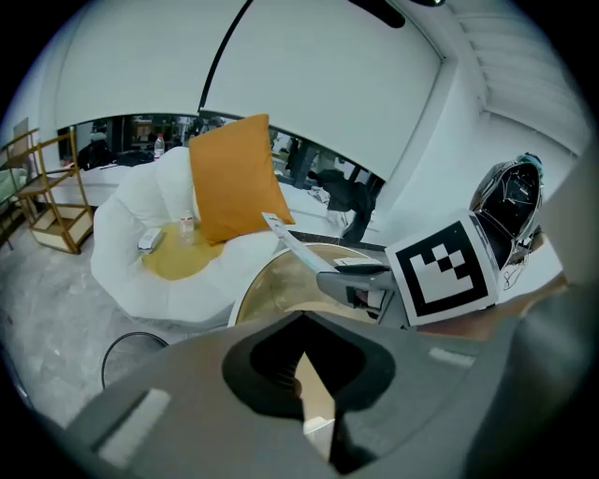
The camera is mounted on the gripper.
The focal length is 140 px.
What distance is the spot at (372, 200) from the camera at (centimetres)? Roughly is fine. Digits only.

120

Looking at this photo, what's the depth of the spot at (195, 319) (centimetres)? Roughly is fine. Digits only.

38

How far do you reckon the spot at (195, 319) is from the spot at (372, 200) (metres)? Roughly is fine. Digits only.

1.44

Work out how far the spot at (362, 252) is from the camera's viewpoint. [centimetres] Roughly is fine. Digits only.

155

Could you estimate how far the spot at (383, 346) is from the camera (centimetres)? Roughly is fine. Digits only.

5

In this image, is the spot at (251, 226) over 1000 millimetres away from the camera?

nope

